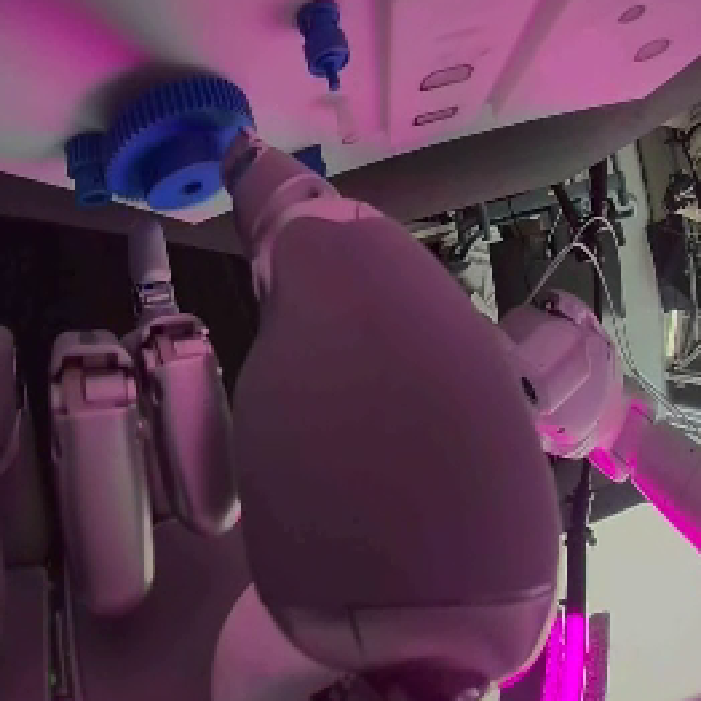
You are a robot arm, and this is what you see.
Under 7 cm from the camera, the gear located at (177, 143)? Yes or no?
no
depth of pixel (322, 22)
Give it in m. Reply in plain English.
The estimated depth of pixel (322, 22) from the camera is 0.091 m.
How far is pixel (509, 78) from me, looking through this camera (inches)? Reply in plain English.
Pixel (509, 78) lies at roughly 6.2 in from the camera.
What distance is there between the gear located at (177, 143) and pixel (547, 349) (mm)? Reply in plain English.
Measured point to point, the gear located at (177, 143) and pixel (547, 349) are 258 mm apart.
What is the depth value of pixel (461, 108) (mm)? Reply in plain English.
The camera sees pixel (461, 108) at a depth of 176 mm.
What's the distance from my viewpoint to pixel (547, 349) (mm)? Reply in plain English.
Measured from the camera, pixel (547, 349) is 252 mm away.
